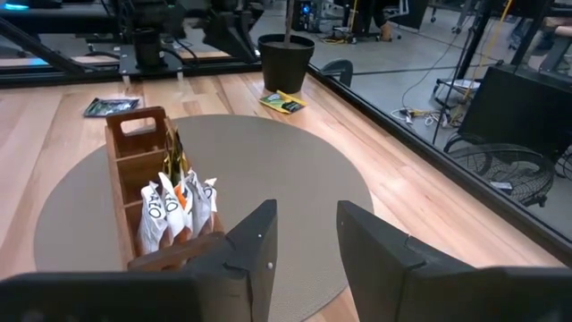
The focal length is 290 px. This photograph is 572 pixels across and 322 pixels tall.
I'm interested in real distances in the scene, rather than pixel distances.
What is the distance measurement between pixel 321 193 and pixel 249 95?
31.6 cm

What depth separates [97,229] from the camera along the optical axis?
0.299 m

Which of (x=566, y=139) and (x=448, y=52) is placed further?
(x=448, y=52)

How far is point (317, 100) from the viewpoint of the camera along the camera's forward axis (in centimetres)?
60.8

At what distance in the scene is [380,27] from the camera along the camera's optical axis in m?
4.608

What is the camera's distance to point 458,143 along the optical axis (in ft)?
6.628

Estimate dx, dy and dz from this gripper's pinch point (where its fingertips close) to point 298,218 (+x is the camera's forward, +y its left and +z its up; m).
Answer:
(0.226, -0.007, -0.046)

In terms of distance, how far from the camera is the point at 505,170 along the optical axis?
114.8cm

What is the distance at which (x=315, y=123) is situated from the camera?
1.724 feet

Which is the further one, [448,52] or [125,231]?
[448,52]

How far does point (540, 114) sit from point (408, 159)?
1963 mm

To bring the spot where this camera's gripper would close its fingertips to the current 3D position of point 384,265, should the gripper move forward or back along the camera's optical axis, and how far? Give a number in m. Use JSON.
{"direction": "back", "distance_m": 0.039}

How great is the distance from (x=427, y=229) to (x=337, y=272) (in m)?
0.133

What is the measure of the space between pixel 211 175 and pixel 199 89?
289 millimetres

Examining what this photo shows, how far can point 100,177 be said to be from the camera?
1.186 ft

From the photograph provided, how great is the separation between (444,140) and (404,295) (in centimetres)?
247.7

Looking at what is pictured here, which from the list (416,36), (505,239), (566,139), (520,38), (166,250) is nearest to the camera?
(166,250)

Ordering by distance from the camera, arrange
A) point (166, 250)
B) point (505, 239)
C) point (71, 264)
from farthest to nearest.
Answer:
point (505, 239), point (71, 264), point (166, 250)

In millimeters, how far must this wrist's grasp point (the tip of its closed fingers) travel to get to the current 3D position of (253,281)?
54

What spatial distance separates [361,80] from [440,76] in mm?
1064

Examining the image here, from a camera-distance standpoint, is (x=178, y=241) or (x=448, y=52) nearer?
(x=178, y=241)

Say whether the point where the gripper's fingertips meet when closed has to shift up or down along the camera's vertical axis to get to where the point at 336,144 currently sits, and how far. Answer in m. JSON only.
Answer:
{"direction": "up", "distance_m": 0.048}

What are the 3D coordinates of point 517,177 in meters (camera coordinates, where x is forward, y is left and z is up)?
(1.156, -0.937, -0.059)

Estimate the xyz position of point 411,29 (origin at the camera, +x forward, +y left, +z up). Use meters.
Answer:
(5.247, -2.324, 2.428)

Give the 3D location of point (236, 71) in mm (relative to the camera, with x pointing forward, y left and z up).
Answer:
(701, 114, 221)

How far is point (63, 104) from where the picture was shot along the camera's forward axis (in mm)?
508

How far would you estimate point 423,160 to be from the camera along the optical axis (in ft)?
1.502
